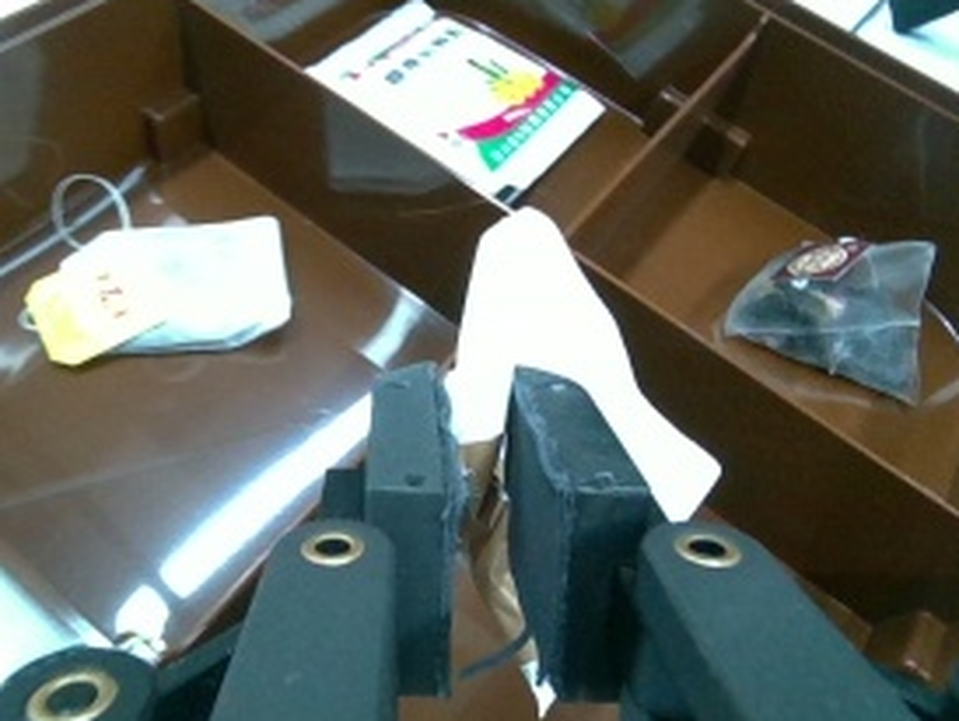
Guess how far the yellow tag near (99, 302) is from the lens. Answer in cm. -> 19.5 centimetres
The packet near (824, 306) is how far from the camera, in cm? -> 21.7 centimetres
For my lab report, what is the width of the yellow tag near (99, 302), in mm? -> 31 millimetres
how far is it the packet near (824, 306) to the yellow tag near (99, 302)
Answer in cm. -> 20.0 centimetres
